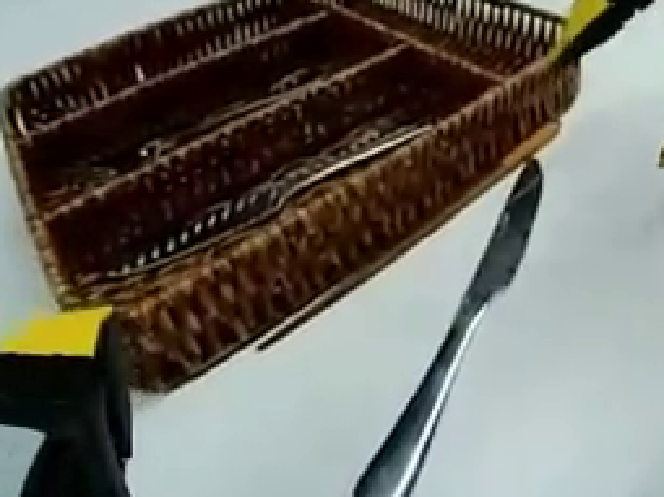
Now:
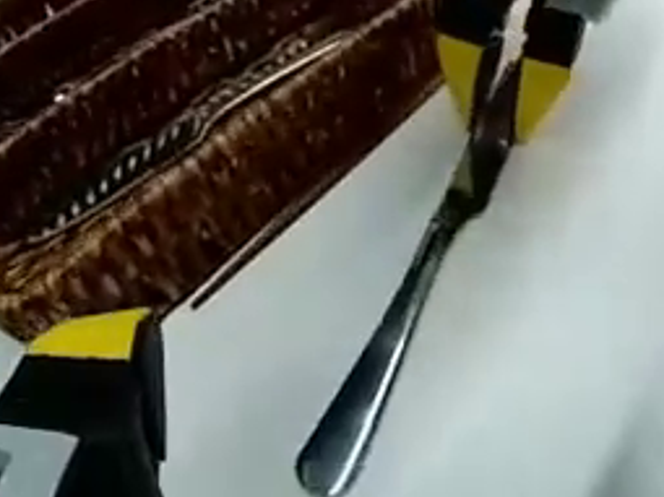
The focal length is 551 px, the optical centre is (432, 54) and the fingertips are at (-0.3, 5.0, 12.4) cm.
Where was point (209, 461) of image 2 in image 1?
[266, 481]
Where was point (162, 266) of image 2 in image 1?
[239, 311]
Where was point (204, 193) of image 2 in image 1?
[282, 255]
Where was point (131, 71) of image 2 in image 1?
[221, 142]
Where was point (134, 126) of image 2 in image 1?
[218, 188]
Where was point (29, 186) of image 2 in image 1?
[118, 227]
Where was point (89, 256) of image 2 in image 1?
[182, 294]
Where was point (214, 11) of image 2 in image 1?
[298, 98]
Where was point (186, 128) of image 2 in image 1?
[263, 197]
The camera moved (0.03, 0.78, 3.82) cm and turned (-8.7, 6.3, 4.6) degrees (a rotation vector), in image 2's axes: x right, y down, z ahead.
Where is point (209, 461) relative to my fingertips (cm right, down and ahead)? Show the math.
In image 1: (266, 481)
Lens distortion: too large to triangulate
Depth ≈ 13.1 cm
Right of the camera ≈ -7.2 cm
Down from the camera ≈ 13.2 cm
From the fingertips = (right, down, depth) - fingertips = (-7.2, 13.2, 13.1) - (-0.3, 5.0, 12.4) = (-6.9, 8.2, 0.7) cm
Would the fingertips close on that exact spot? no
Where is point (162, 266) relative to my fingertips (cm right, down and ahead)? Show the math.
In image 1: (239, 311)
Lens distortion: too large to triangulate
Depth ≈ 16.9 cm
Right of the camera ≈ -9.6 cm
Down from the camera ≈ 7.6 cm
From the fingertips = (right, down, depth) - fingertips = (-9.6, 7.6, 16.9) - (-0.3, 5.0, 12.4) = (-9.3, 2.6, 4.5) cm
Would the fingertips close on that exact spot? no
